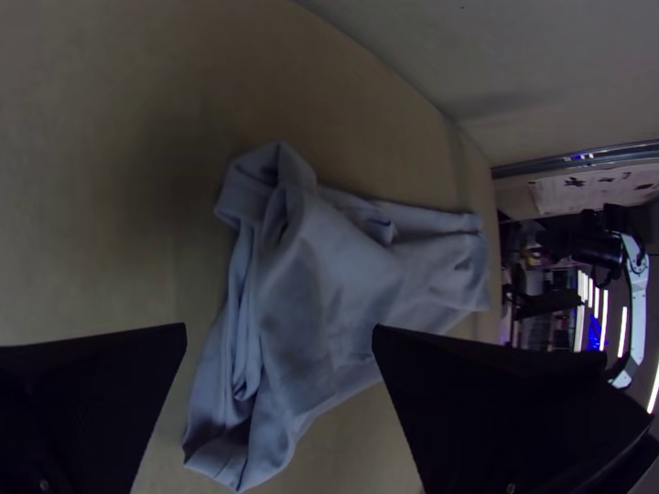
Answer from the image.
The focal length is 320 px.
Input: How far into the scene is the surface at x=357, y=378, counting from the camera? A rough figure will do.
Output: Roughly 29 centimetres from the viewpoint.
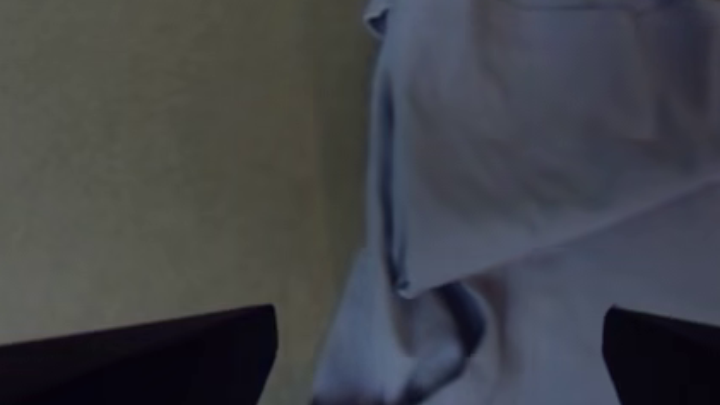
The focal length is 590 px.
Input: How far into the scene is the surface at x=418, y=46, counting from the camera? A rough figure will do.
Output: Roughly 21 centimetres from the viewpoint.
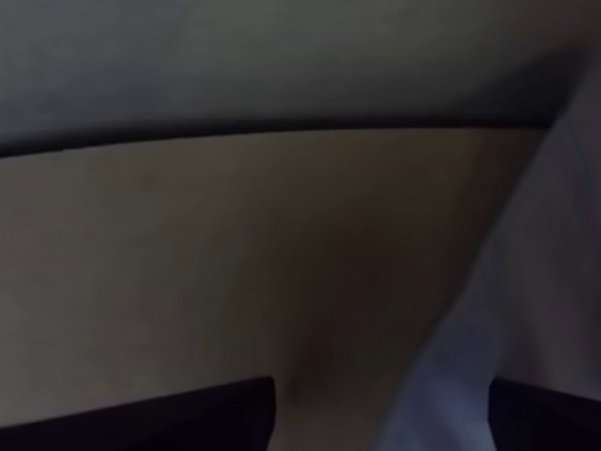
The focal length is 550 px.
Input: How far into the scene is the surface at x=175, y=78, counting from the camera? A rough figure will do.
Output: Roughly 16 centimetres from the viewpoint.
